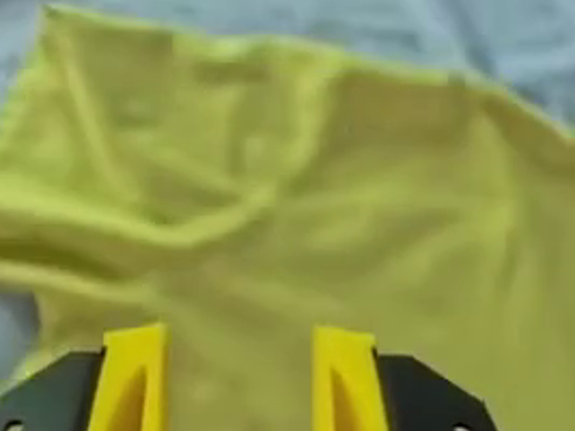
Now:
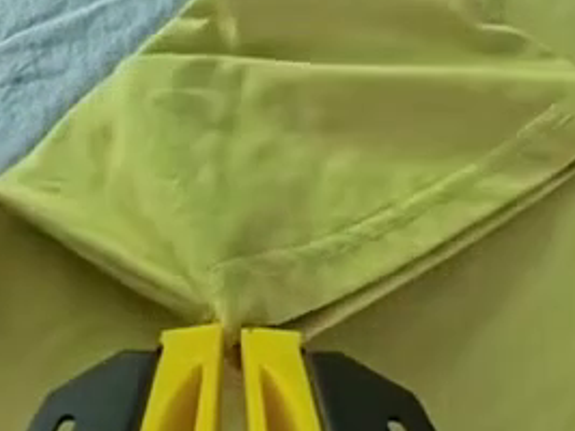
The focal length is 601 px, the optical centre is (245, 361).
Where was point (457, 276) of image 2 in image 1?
out of view
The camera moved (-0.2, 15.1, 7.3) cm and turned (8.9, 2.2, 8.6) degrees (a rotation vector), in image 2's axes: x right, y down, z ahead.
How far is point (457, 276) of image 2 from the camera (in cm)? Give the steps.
Match in image 1: out of view, so can't triangulate
Depth by eye: about 22.2 cm
